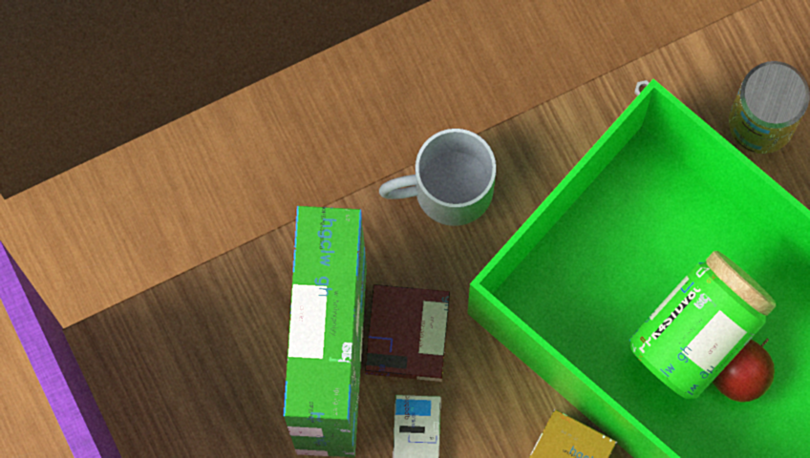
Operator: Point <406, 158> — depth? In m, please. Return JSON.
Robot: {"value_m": 3.76}
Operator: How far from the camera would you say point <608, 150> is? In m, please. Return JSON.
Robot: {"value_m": 3.00}
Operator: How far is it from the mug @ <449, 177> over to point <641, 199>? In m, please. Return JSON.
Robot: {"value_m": 0.19}
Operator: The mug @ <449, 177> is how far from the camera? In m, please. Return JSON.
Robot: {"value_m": 3.09}
